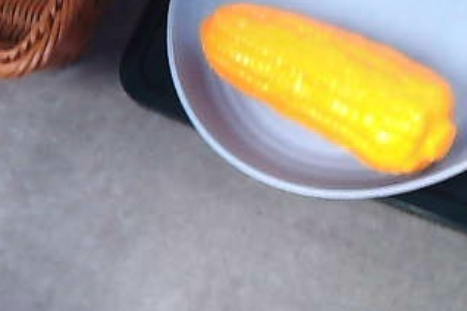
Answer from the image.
- the corn width across: 45 mm
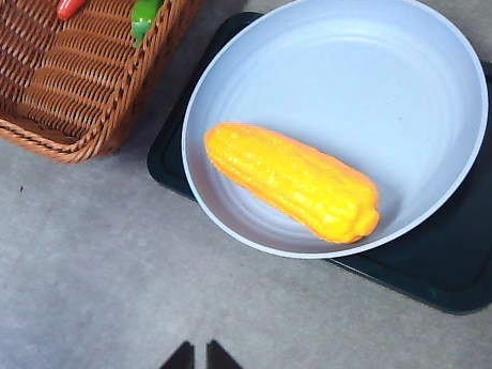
- the light-blue plate width across: 197 mm
